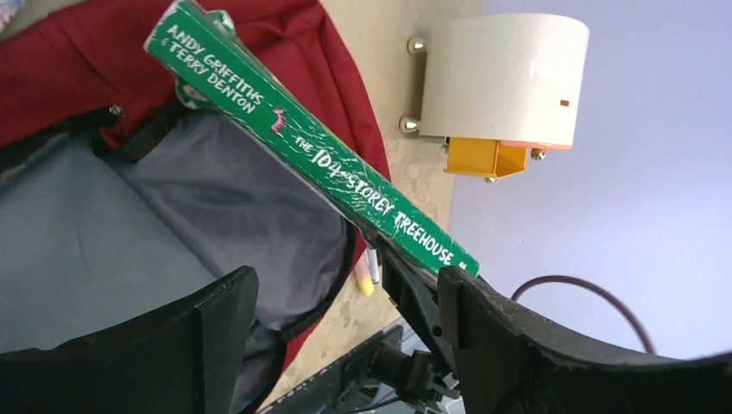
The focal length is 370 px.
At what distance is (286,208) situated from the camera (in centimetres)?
35.3

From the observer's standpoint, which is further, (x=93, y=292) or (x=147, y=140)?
(x=93, y=292)

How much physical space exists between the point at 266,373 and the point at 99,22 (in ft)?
1.094

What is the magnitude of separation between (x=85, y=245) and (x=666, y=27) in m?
0.905

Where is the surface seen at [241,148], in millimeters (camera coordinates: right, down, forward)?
(-101, -48, 286)

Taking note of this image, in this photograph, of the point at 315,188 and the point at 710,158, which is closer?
the point at 315,188

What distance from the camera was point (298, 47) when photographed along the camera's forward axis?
33.8cm

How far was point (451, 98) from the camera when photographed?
21.23 inches

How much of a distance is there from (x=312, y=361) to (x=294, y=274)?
8.24 inches

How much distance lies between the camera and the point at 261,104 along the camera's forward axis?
149mm

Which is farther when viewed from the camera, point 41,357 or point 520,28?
point 520,28

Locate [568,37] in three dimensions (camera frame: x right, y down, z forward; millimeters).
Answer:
(260, -229, 485)

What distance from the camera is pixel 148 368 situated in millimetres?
73

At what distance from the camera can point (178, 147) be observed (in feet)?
0.782

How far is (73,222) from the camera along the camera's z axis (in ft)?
0.812

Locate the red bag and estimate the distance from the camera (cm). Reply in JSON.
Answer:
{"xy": [286, 52], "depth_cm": 32.7}

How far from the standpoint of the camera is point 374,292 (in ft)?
2.143

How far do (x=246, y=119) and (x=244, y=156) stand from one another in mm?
149
